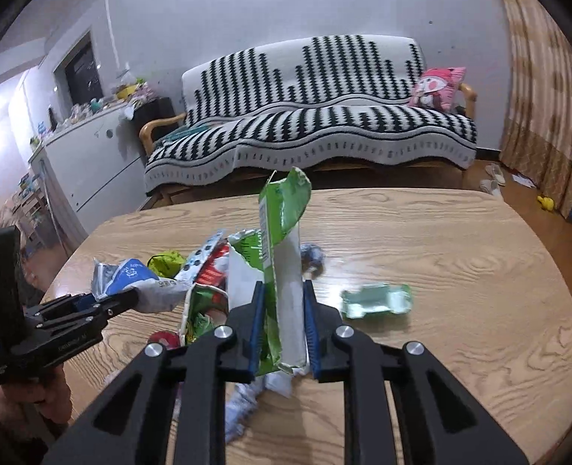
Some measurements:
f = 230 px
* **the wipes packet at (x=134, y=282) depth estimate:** 16.3 cm
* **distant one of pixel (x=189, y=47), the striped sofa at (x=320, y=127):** pixel (x=189, y=47)
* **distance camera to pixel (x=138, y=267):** 18.2 cm
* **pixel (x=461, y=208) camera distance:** 33.5 cm
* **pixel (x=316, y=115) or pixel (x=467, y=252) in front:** pixel (x=467, y=252)
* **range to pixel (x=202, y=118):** 128.6 cm
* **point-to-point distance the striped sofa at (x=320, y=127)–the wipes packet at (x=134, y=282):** 83.6 cm
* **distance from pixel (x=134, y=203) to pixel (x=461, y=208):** 178.0 cm
